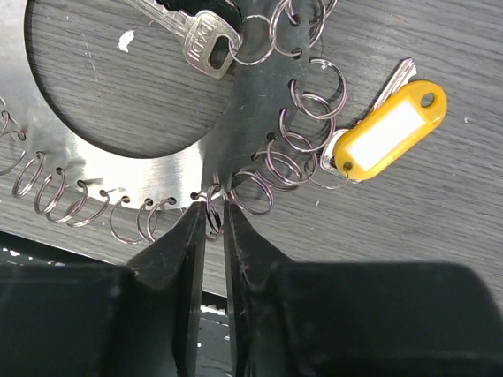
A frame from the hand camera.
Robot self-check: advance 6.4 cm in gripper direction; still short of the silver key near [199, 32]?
Nope.
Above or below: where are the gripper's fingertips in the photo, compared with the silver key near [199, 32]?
Below.
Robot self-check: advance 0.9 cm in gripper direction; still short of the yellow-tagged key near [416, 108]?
Yep.
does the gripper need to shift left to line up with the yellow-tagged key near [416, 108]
Nope.
